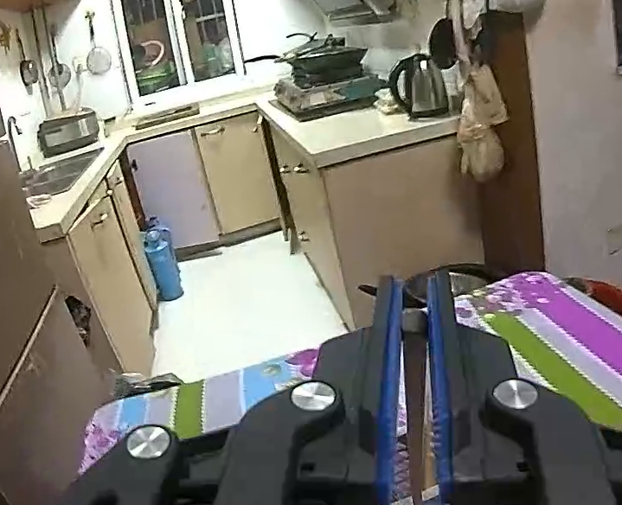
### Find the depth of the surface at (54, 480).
Around 83.7 centimeters.

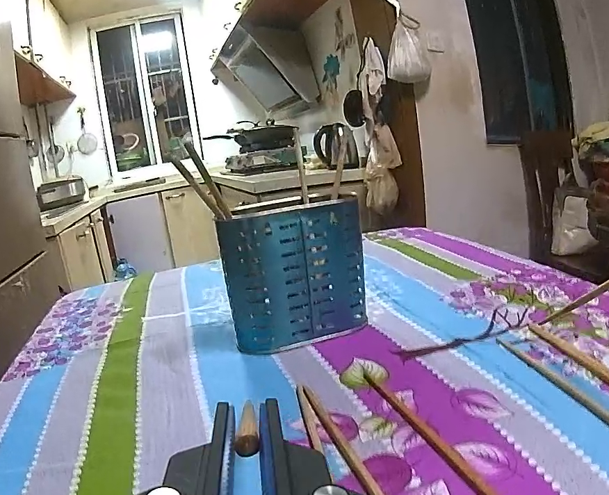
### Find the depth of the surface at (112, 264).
Around 278.3 centimeters.

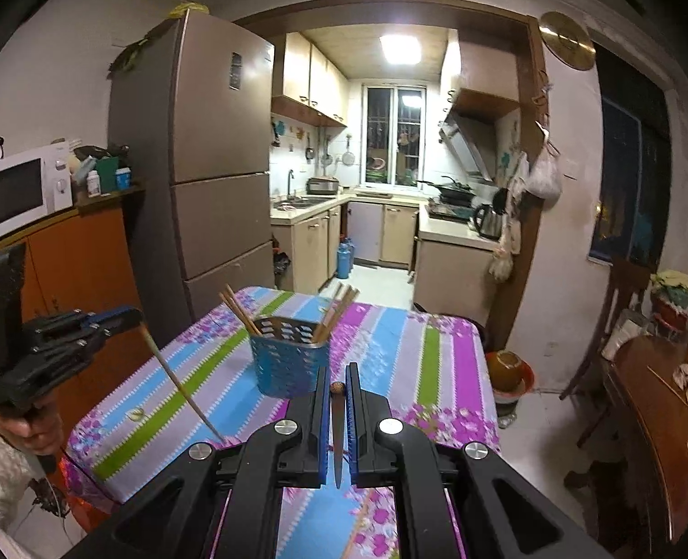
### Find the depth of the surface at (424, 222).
Around 181.9 centimeters.

